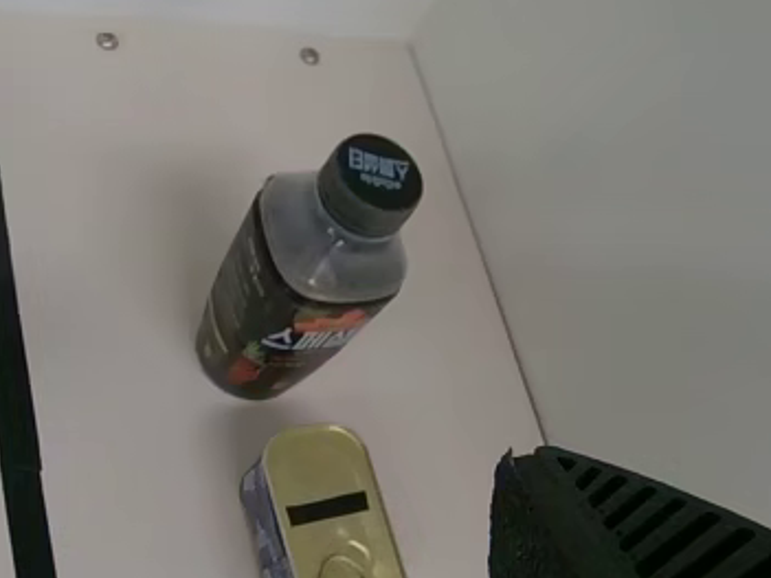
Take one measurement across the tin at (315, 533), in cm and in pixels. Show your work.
Physical size ≈ 6.5 cm
Edge pixels: (256, 551), (384, 513)
Size in pixels = √((384 - 256)² + (551 - 513)²) = 134 px
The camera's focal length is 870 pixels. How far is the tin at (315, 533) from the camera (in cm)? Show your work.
Depth = focal length · physical size / size in pixels = 870 · 6.5 / 134 = 42.2 cm
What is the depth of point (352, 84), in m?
0.59
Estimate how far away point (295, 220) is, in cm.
36.3
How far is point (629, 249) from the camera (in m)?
0.46
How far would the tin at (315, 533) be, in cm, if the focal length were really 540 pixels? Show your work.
Depth = focal length · physical size / size in pixels = 540 · 6.5 / 134 = 26.2 cm
